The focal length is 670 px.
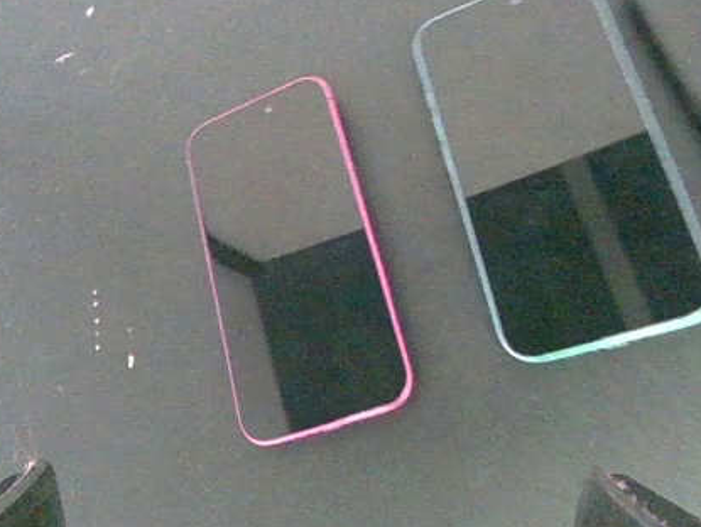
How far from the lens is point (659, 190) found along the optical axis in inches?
9.07

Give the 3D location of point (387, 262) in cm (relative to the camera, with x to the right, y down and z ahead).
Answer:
(1.4, 0.0, 26.2)

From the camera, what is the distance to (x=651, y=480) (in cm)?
21.2

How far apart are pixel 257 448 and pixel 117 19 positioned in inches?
9.57

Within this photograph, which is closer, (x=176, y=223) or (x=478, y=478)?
(x=478, y=478)

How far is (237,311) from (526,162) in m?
0.129

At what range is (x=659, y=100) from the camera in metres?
0.245

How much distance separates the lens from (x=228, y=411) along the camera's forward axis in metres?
0.266

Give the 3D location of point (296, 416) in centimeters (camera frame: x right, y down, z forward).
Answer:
(-2.1, 5.9, 25.3)

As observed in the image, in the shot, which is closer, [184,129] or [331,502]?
[331,502]

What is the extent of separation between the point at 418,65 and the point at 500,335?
11.5 centimetres

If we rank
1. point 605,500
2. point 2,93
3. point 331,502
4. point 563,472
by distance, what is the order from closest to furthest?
point 605,500
point 563,472
point 331,502
point 2,93

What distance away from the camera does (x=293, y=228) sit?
0.916 ft

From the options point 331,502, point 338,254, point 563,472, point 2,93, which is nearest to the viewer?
point 563,472

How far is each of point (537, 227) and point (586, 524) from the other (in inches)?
6.33

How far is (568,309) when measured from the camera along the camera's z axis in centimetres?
22.9

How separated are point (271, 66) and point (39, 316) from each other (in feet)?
0.535

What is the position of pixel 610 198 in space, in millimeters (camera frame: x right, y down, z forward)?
(90, -22, 235)

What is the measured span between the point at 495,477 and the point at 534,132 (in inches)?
4.91

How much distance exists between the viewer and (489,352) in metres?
0.239

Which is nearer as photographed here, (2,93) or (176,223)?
(176,223)

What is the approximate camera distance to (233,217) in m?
0.291

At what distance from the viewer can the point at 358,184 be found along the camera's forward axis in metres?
0.271
